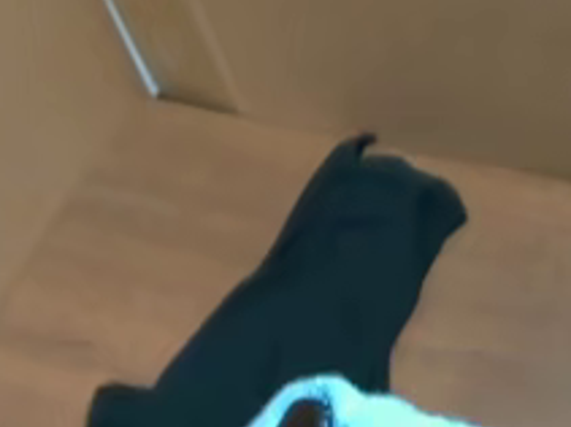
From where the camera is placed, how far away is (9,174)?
0.76 metres

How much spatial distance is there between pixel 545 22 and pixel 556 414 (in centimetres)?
27.8

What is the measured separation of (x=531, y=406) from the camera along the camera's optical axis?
632mm

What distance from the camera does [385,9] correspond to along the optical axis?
646mm

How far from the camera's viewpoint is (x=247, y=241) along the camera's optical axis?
769mm

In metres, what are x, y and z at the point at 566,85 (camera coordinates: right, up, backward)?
(0.209, 0.096, -0.635)

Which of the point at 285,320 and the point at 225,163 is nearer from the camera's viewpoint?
the point at 285,320

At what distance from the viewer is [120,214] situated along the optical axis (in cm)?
81.8

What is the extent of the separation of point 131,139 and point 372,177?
0.26 metres

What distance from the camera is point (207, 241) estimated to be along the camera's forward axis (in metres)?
0.78

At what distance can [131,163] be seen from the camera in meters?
0.85

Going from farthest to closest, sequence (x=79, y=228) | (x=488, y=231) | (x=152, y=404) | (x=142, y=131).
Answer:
(x=142, y=131) > (x=79, y=228) > (x=488, y=231) > (x=152, y=404)

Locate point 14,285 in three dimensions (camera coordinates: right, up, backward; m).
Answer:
(-0.234, -0.060, -0.795)

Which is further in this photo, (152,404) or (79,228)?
(79,228)

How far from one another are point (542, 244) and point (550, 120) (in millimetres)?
102

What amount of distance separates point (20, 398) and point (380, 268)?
30.3cm

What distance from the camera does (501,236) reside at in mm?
717

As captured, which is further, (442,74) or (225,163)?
(225,163)

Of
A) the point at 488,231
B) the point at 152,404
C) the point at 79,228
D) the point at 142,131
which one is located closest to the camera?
the point at 152,404

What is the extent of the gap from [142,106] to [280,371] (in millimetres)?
348

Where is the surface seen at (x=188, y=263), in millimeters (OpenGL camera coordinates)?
(-82, -41, -769)

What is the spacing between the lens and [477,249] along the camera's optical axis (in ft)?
2.35

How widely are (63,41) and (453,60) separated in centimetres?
34.1
